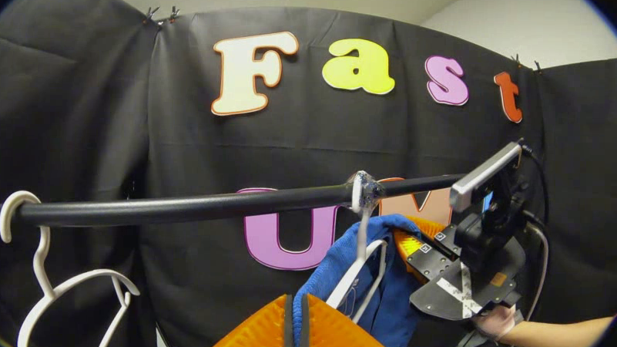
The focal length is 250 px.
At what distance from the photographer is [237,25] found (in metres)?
0.636

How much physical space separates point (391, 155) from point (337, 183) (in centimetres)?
19.1

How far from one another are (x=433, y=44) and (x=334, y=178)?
699 millimetres

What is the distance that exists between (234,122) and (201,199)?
55.8cm

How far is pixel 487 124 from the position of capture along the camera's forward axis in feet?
2.480

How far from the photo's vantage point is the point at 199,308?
2.027 ft

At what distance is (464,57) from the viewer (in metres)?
0.743

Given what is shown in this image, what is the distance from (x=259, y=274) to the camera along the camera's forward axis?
0.641 m

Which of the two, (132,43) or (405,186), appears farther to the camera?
(132,43)

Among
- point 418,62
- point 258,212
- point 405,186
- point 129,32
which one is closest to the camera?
point 258,212

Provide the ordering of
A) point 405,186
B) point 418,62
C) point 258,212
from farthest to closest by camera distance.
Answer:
point 418,62 > point 405,186 > point 258,212

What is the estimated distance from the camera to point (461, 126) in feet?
2.435

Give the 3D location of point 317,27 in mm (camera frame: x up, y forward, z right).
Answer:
(528, 655, 36)

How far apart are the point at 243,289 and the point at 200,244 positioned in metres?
0.198

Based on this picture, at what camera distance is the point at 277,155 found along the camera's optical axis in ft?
2.133

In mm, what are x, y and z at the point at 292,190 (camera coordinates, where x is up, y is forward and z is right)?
(-13, 160, -11)

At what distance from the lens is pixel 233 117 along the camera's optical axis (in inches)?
25.13

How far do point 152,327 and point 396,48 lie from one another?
4.352ft

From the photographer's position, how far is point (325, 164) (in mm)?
660

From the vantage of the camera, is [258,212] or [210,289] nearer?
[258,212]

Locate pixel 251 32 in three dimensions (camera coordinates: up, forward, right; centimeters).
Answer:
(50.7, 63.9, -17.1)

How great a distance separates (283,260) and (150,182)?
18.57 inches

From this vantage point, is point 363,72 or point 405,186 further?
point 363,72
